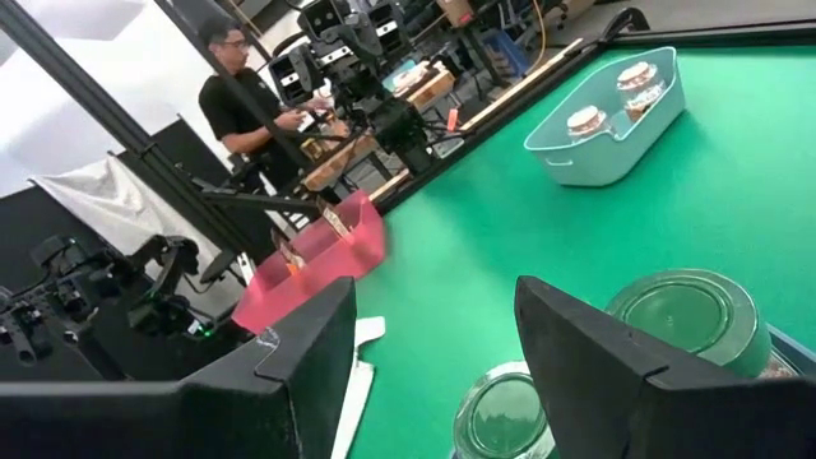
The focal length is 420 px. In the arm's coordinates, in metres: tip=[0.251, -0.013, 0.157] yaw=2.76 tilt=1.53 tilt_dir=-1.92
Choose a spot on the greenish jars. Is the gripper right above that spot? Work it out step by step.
Greenish jars: at (695, 318)
Spot straight below the gripper: below the picture
Gap right in the picture ≈ 0.053 m
Gap up in the picture ≈ 0.010 m
Picture right, in the arm's axes = (cos(yaw), sin(yaw)) = (cos(2.76), sin(2.76)) = (-0.928, 0.372)
Picture up, in the arm's axes = (-sin(yaw), cos(yaw)) = (-0.372, -0.928)
Move = gap right * picture right + gap up * picture up = 0.053 * (-0.928, 0.372) + 0.010 * (-0.372, -0.928) = (-0.053, 0.010) m
Goal = tip + move = (0.251, -0.013) + (-0.053, 0.010) = (0.198, -0.003) m
Distance to move = sqrt((-0.053)^2 + 0.010^2) = 0.054 m
Lined up (within 0.02 m)? 0.054 >= 0.02, so no
